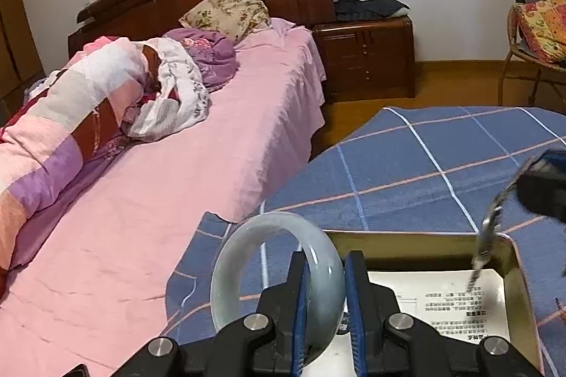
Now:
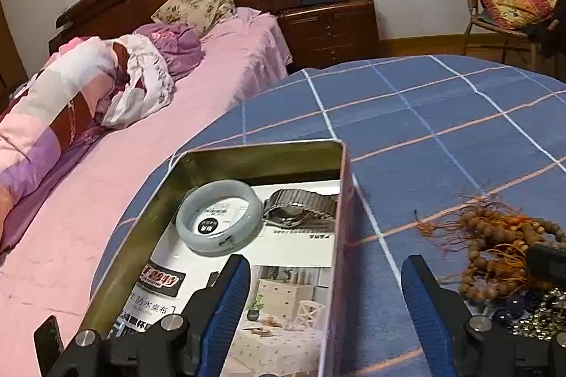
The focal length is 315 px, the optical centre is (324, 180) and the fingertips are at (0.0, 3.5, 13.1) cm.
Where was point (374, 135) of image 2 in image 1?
[502, 208]
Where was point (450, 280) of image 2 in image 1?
out of view
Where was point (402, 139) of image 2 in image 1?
[528, 214]
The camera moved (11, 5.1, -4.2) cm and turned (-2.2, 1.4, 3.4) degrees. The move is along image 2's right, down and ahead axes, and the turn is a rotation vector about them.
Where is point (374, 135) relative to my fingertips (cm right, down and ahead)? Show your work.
Same point in image 1: (502, 208)
Lens distortion: too large to triangulate
Estimated depth: about 30.5 cm
Right of the camera: about 5.0 cm
Down from the camera: about -4.4 cm
Offset = (right, down, depth) - fingertips = (5.0, -4.4, 30.5) - (0.0, 3.5, 13.1) = (5.0, -7.9, 17.4) cm
Would closing now pinch that exact spot? no
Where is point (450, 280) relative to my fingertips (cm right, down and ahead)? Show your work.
Same point in image 1: out of view, so can't triangulate
Estimated depth: about 18.1 cm
Right of the camera: about 8.0 cm
Down from the camera: about 6.3 cm
Offset = (right, down, depth) - fingertips = (8.0, 6.3, 18.1) - (0.0, 3.5, 13.1) = (8.0, 2.8, 5.0) cm
Would closing now pinch that exact spot? no
